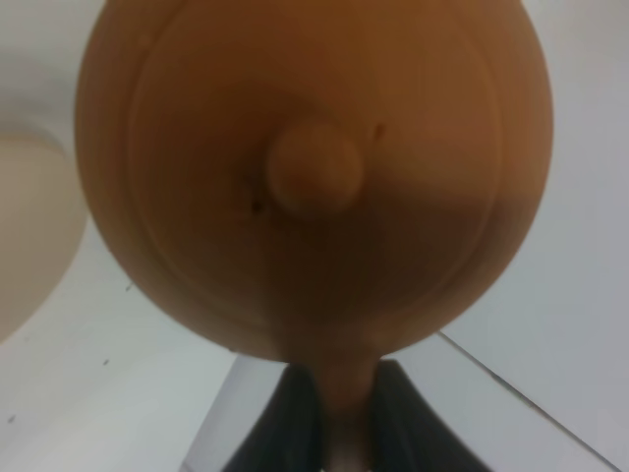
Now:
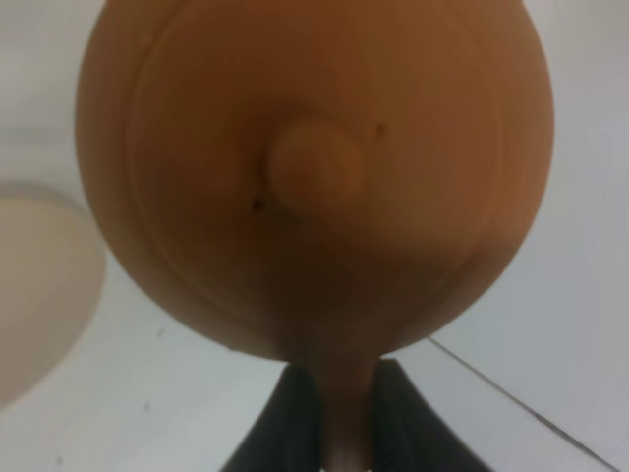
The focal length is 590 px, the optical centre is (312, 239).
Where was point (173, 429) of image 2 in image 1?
[131, 379]
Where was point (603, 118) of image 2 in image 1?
[604, 86]
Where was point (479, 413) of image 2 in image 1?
[437, 370]
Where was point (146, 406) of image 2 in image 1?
[110, 358]
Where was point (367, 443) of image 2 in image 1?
on the gripper
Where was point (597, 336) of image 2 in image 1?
[565, 303]
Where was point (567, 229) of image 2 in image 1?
[550, 196]
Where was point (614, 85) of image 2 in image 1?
[620, 53]
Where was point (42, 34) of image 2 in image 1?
out of view
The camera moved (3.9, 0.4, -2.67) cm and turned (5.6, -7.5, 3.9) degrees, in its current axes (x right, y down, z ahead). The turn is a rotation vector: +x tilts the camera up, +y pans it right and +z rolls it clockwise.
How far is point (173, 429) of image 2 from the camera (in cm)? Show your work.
In image 1: (131, 379)
Lens distortion: small
Without the rotation = (131, 379) rotated by (-5.6, 7.5, -3.9) degrees = (220, 446)
Shift in x = 220 - 173 = 47 px
Pixels from centre = 220 - 312 = -92 px
Depth = (focal length * move right - pixels from centre * move ahead) / shift = (590 * 3.9 - (-92) * (-2.67)) / 47 = (2301 - 245.64) / 47 = 2055.36 / 47 = 43.7 cm
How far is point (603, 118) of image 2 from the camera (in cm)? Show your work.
In image 1: (604, 86)
Lens distortion: small
Without the rotation = (604, 86) rotated by (-5.6, 7.5, -3.9) degrees = (689, 114)
Shift in x = 689 - 603 = 86 px
Pixels from centre = 689 - 312 = 377 px
Depth = (focal length * move right - pixels from centre * move ahead) / shift = (590 * 3.9 - 377 * (-2.67)) / 86 = (2301 - (-1006.59)) / 86 = 3307.59 / 86 = 38.5 cm
